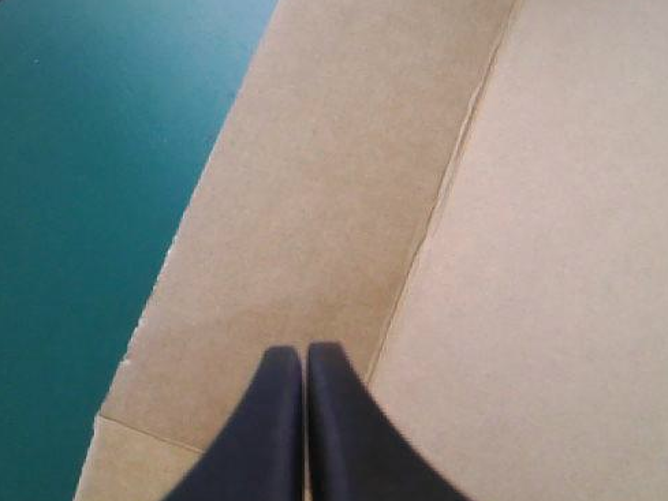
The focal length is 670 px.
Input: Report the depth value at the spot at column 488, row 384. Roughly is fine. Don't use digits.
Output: two hundred seventy-four millimetres
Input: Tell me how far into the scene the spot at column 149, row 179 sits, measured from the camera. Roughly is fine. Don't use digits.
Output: three hundred fifty-six millimetres
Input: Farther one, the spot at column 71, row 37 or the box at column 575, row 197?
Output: the spot at column 71, row 37
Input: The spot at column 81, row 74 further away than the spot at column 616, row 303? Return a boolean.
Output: true
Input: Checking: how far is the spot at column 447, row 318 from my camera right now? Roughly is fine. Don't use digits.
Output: two hundred eighty-five millimetres
